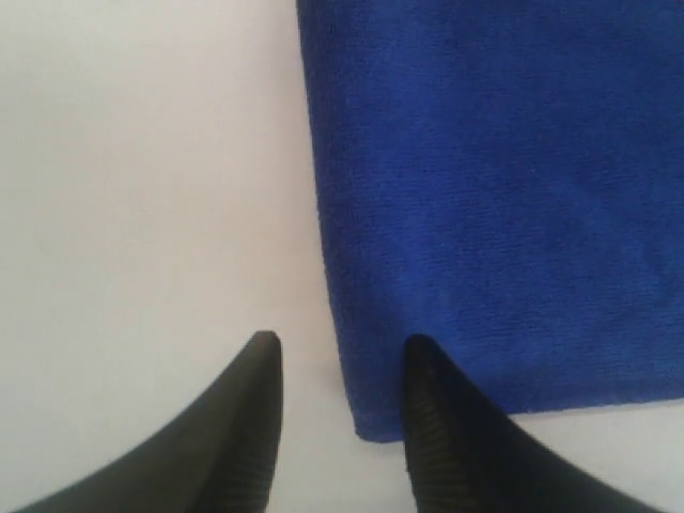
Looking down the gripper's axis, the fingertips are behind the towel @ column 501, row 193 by 0.030 meters.
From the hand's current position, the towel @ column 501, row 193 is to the right.
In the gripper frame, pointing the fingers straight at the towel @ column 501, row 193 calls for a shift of 0.043 meters right and 0.033 meters up.
